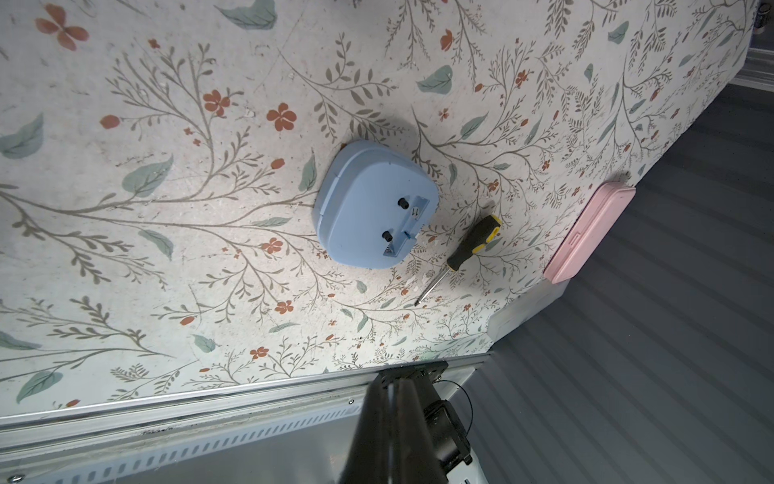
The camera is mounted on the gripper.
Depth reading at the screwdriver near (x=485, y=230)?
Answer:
0.327 m
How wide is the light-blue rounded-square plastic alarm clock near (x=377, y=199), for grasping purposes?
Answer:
0.090 m
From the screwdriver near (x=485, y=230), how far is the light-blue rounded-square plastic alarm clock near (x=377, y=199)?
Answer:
0.182 m
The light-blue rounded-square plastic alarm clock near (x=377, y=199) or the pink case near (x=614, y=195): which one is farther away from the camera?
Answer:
the pink case
